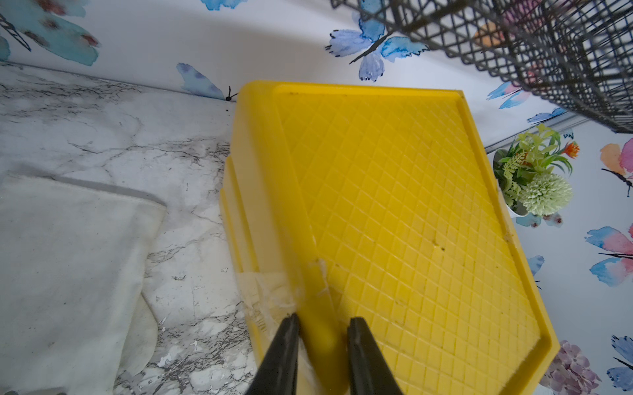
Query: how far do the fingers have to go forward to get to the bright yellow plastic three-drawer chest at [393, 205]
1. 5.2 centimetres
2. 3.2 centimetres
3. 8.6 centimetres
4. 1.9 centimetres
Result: 1.
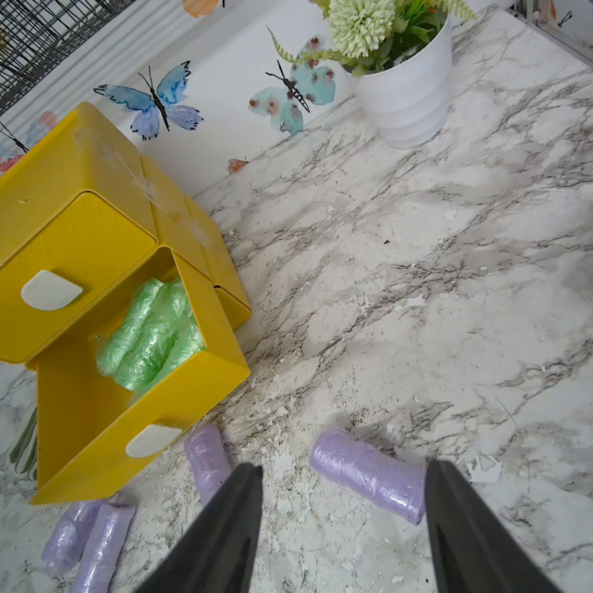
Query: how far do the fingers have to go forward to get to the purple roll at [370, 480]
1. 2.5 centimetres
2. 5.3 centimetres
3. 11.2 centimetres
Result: 3.
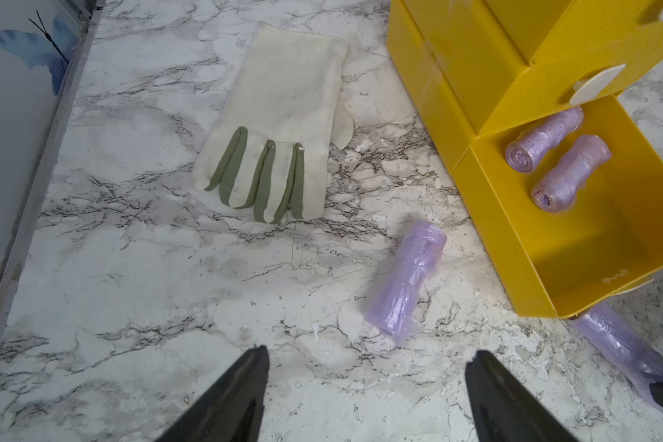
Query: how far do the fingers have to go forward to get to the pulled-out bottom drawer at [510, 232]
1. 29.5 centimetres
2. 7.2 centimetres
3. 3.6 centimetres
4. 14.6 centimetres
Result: 4.
